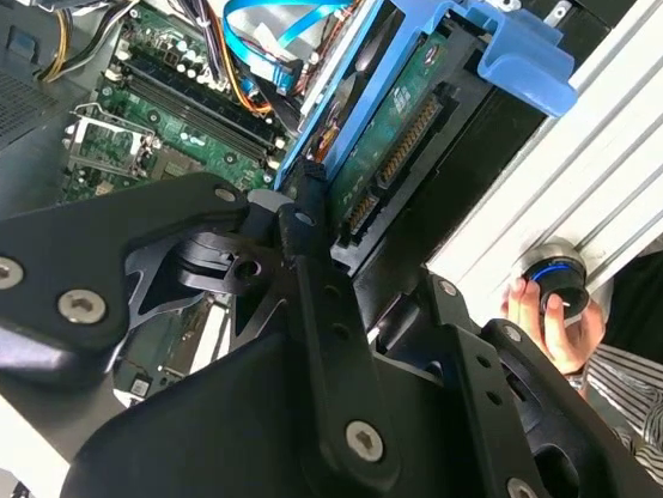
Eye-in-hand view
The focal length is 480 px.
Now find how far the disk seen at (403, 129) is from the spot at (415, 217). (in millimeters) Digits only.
24
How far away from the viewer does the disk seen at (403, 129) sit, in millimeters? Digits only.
123
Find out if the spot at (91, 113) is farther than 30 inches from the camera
no
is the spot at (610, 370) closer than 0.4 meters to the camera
no
